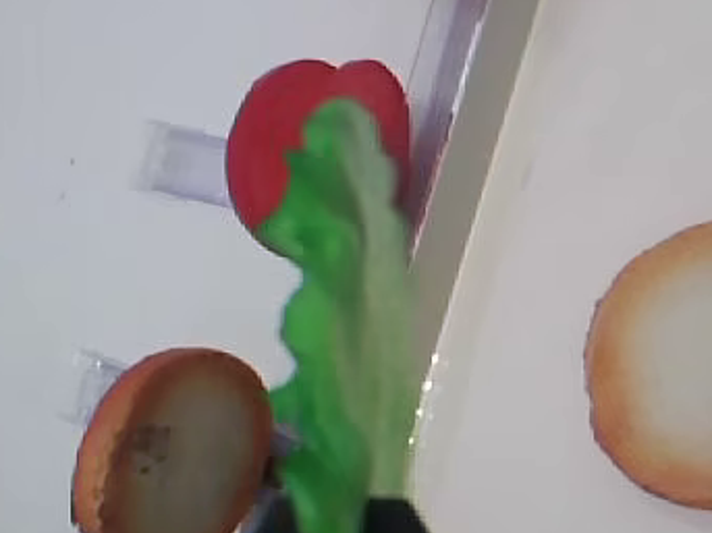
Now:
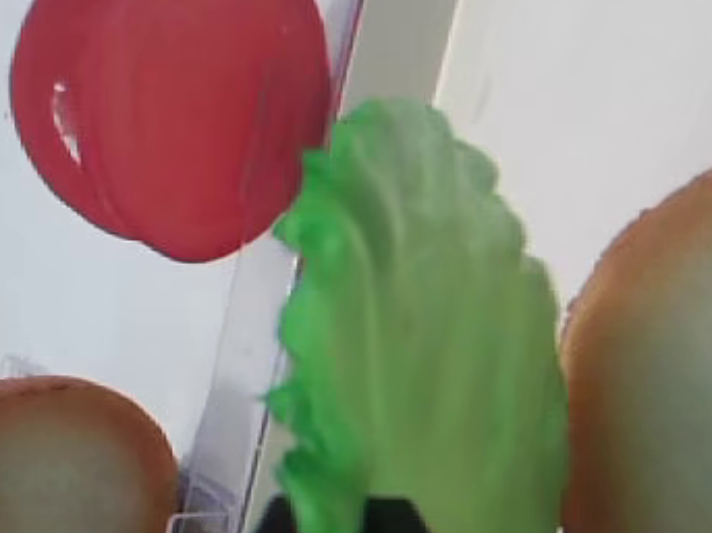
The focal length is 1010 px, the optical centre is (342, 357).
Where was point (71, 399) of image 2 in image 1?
[223, 364]
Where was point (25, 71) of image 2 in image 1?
[243, 140]
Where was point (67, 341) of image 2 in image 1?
[145, 337]
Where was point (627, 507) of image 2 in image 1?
[637, 413]
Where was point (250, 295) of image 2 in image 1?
hidden
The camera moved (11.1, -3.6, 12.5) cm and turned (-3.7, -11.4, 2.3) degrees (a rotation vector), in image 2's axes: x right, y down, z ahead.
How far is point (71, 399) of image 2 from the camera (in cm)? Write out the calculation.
Same point in image 1: (223, 364)
Lens distortion: small
With the camera's turn undone = (223, 364) rotated by (3.7, 11.4, -2.3) degrees = (424, 299)
Shift in x = 424 - 71 = 353 px
Pixels from centre = 424 - 342 = 82 px
Depth = (focal length * move right - pixels from centre * move ahead) / shift = (1010 * 11.1 - 82 * 12.5) / 353 = (11211 - 1025) / 353 = 10186 / 353 = 28.9 cm
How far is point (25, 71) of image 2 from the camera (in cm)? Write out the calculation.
Same point in image 1: (243, 140)
Lens distortion: small
With the camera's turn undone = (243, 140) rotated by (3.7, 11.4, -2.3) degrees = (435, 71)
Shift in x = 435 - 25 = 410 px
Pixels from centre = 435 - 342 = 93 px
Depth = (focal length * move right - pixels from centre * move ahead) / shift = (1010 * 11.1 - 93 * 12.5) / 410 = (11211 - 1162.5) / 410 = 10048.5 / 410 = 24.5 cm
